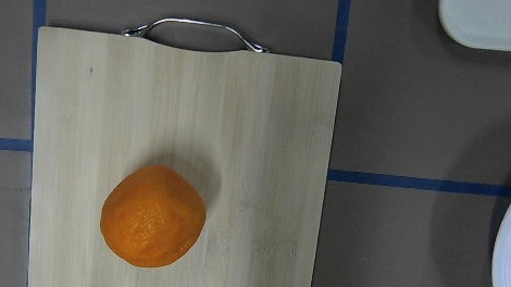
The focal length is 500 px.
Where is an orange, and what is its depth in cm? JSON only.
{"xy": [152, 214], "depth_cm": 35.9}
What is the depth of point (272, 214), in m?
0.435
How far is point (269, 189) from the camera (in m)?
0.431
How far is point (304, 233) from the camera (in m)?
0.439
